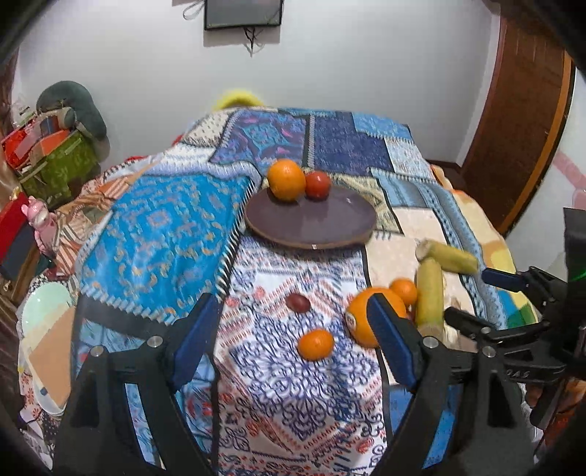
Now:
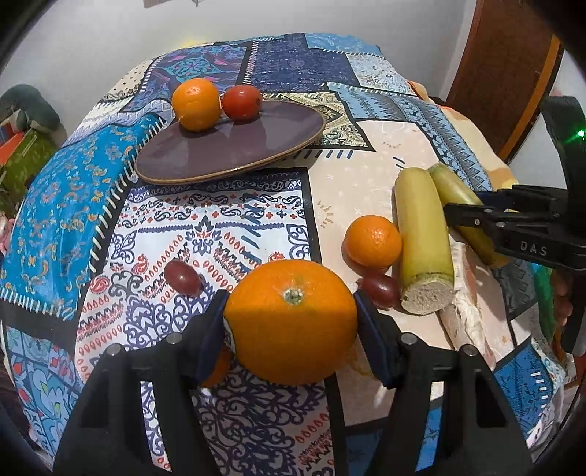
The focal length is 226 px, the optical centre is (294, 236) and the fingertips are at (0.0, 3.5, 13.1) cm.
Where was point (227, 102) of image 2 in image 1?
[309, 184]
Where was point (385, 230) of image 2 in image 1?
[410, 286]
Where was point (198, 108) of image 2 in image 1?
[290, 186]
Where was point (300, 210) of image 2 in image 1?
[361, 271]
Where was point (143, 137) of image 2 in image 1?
[243, 197]
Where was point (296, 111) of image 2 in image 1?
[359, 205]
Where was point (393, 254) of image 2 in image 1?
[412, 299]
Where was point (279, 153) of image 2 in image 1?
[354, 238]
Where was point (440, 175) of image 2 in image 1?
[445, 252]
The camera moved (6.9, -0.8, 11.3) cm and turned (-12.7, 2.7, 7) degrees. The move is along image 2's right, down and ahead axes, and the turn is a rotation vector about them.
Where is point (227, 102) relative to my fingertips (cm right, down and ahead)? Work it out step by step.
Same point in image 1: (309, 184)
Lens distortion: too large to triangulate
Estimated depth ≈ 21.8 cm
Right of the camera ≈ -7.6 cm
Down from the camera ≈ -15.4 cm
Offset = (right, down, depth) − fingertips = (-7.6, -15.4, 21.8) − (0.0, 3.5, 13.1) = (-7.6, -18.9, 8.7) cm
Between the fingers? no
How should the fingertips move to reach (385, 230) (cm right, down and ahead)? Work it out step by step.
Same point in image 1: (410, 286)
Lens distortion: too large to triangulate
Estimated depth ≈ 12.8 cm
Right of the camera ≈ 5.5 cm
Down from the camera ≈ -0.3 cm
Offset = (right, down, depth) − fingertips = (5.5, -0.3, 12.8) − (0.0, 3.5, 13.1) = (5.5, -3.8, -0.3) cm
Between the fingers? no
